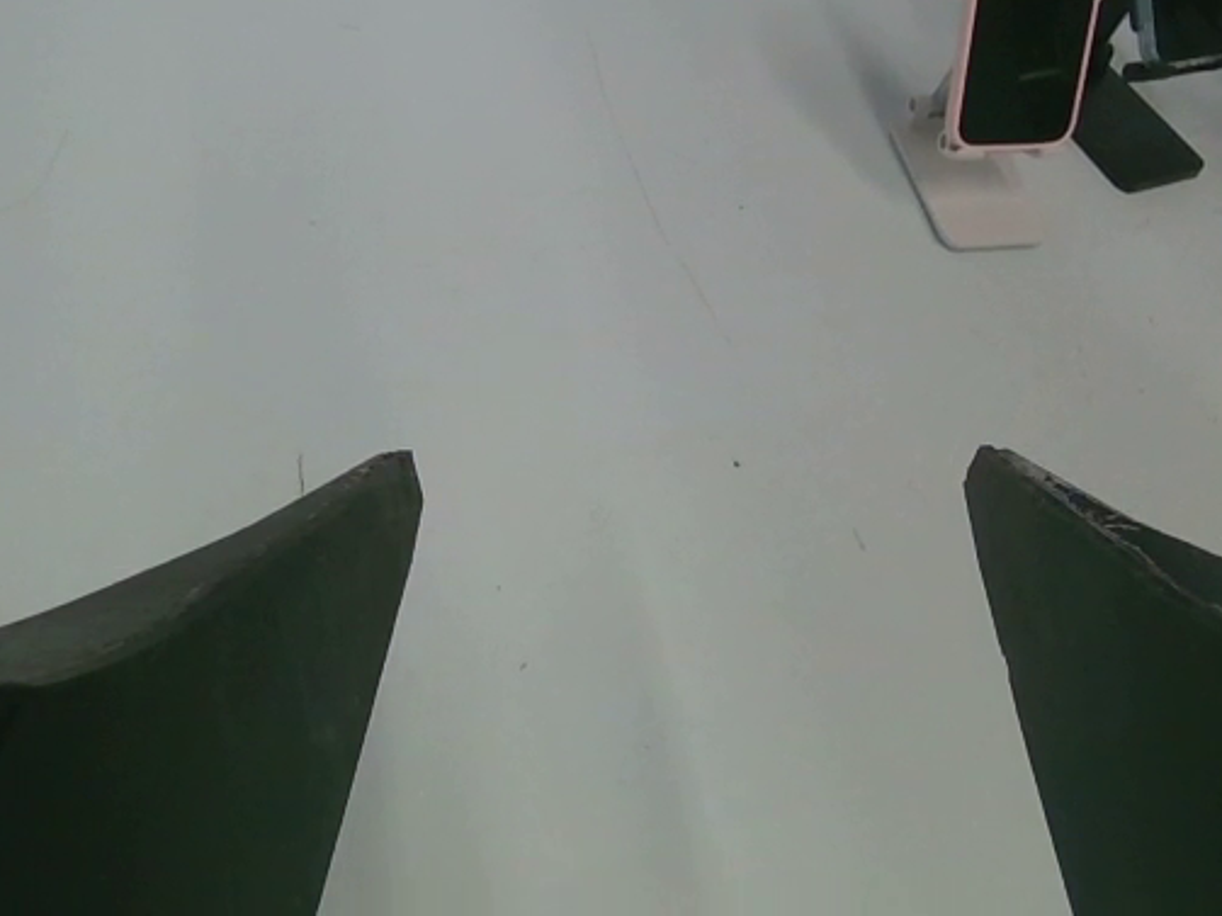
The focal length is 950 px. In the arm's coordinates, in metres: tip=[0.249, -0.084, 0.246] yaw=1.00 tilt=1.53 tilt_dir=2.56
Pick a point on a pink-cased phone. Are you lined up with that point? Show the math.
Pink-cased phone: at (955, 144)
Spot straight below the gripper: (610, 789)
Offset right in the image ≈ 0.167 m
Offset up in the image ≈ 0.313 m
Image right, in the arm's axes = (cos(yaw), sin(yaw)) = (cos(1.00), sin(1.00)) = (0.540, 0.841)
Image up, in the arm's axes = (-sin(yaw), cos(yaw)) = (-0.841, 0.540)
Move = offset right × image right + offset up × image up = 0.167 × (0.540, 0.841) + 0.313 × (-0.841, 0.540) = (-0.173, 0.309) m
Target = tip + move = (0.249, -0.084) + (-0.173, 0.309) = (0.076, 0.225) m
Distance to move = √((-0.173)² + 0.309²) = 0.354 m
Lined up (within 0.02 m)? 0.354 ≥ 0.02, so no
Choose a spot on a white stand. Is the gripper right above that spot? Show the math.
White stand: at (977, 210)
Spot straight below the gripper: (610, 789)
Offset right in the image ≈ 0.197 m
Offset up in the image ≈ 0.314 m
Image right, in the arm's axes = (cos(yaw), sin(yaw)) = (cos(1.00), sin(1.00)) = (0.540, 0.841)
Image up, in the arm's axes = (-sin(yaw), cos(yaw)) = (-0.841, 0.540)
Move = offset right × image right + offset up × image up = 0.197 × (0.540, 0.841) + 0.314 × (-0.841, 0.540) = (-0.158, 0.335) m
Target = tip + move = (0.249, -0.084) + (-0.158, 0.335) = (0.091, 0.251) m
Distance to move = √((-0.158)² + 0.335²) = 0.370 m
Lined up (within 0.02 m)? 0.370 ≥ 0.02, so no
